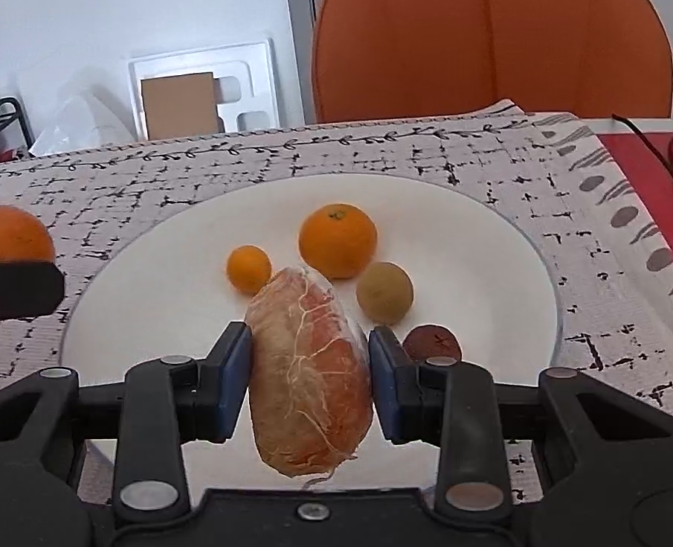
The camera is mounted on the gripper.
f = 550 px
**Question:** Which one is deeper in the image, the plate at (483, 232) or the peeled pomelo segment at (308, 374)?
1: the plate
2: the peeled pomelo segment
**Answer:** 1: the plate

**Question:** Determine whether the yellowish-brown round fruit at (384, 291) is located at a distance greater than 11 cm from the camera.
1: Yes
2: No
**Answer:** 1: Yes

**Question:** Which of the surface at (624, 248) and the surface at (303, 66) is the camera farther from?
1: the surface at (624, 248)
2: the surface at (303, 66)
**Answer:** 2: the surface at (303, 66)

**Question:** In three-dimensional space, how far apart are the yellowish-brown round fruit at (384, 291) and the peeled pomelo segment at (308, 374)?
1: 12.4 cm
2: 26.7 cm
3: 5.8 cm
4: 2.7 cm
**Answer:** 1: 12.4 cm

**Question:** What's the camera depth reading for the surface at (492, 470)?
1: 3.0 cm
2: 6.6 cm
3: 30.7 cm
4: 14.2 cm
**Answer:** 2: 6.6 cm

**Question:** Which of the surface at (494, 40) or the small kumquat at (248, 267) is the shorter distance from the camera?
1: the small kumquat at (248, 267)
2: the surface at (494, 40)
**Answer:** 1: the small kumquat at (248, 267)

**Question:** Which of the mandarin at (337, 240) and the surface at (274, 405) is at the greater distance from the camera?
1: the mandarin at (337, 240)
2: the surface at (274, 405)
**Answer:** 1: the mandarin at (337, 240)

